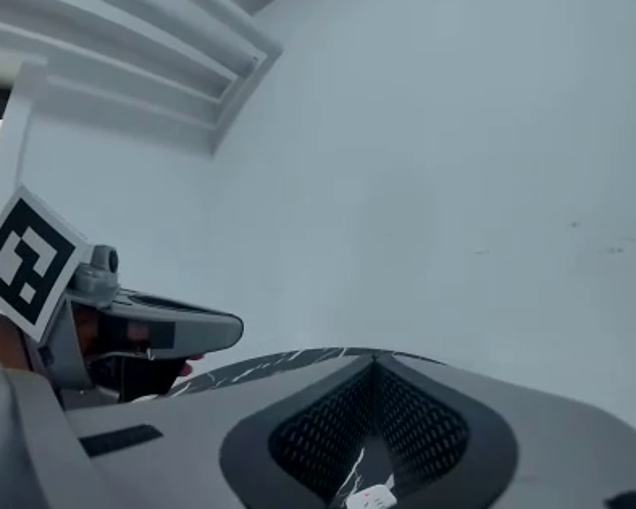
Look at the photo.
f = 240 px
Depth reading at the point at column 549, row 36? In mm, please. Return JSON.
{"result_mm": 335}
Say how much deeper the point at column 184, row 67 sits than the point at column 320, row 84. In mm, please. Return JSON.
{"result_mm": 150}
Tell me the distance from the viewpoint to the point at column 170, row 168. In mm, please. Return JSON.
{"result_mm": 1076}
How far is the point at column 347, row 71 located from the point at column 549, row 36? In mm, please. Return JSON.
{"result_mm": 686}
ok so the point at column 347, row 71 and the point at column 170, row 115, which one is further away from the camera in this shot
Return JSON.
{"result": "point at column 170, row 115"}
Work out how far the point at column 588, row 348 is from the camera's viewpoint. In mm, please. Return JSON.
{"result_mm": 367}
